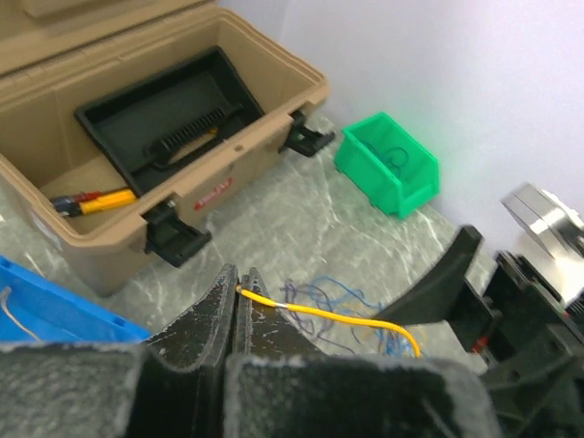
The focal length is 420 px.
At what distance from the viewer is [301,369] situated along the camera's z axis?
0.033m

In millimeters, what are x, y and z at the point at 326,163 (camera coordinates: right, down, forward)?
(63, -104, 792)

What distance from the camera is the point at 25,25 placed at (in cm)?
47.5

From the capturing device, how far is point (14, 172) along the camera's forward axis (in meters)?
0.407

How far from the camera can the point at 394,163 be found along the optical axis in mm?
805

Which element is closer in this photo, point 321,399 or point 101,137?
point 321,399

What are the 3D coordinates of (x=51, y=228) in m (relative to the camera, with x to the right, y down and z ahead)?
(-0.231, 0.009, 0.383)

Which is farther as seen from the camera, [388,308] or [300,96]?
[300,96]

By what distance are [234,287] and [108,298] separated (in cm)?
48.0

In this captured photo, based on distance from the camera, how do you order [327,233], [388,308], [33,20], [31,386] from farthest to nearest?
[327,233] > [33,20] > [388,308] > [31,386]

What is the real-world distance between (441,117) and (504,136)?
0.349 feet

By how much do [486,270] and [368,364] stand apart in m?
0.798

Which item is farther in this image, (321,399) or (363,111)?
(363,111)

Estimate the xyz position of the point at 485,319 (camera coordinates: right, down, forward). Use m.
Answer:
(0.157, 0.083, 0.351)

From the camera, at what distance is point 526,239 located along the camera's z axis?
31.4 centimetres

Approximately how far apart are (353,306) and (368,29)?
1.594 feet

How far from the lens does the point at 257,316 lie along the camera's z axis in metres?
0.095

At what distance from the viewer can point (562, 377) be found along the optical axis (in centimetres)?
27.7

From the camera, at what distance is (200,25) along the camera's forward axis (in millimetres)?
649

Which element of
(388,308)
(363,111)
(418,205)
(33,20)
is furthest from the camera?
(363,111)

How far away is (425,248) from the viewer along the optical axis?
0.739 m

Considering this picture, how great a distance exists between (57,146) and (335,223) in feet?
1.453

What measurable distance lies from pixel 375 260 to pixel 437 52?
351 millimetres
